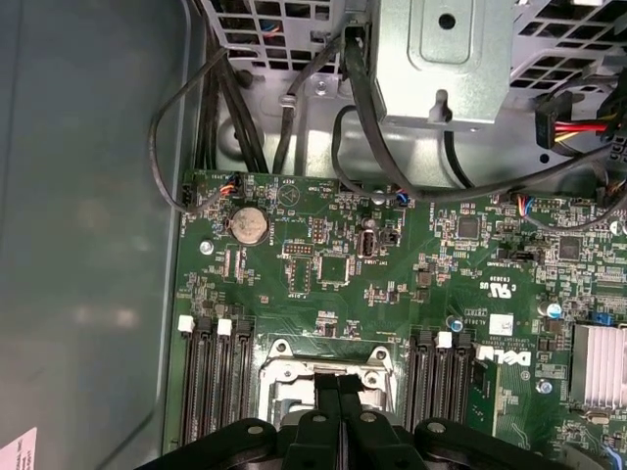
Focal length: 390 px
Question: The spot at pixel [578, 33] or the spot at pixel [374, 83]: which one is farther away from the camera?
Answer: The spot at pixel [578, 33]

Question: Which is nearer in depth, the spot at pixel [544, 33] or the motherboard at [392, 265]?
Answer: The spot at pixel [544, 33]

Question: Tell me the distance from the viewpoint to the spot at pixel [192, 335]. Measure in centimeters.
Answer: 20.7 centimeters

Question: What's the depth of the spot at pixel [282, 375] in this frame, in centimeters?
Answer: 21.1 centimeters

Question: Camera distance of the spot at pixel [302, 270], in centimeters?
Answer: 21.8 centimeters

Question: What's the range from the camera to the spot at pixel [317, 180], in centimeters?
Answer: 21.9 centimeters

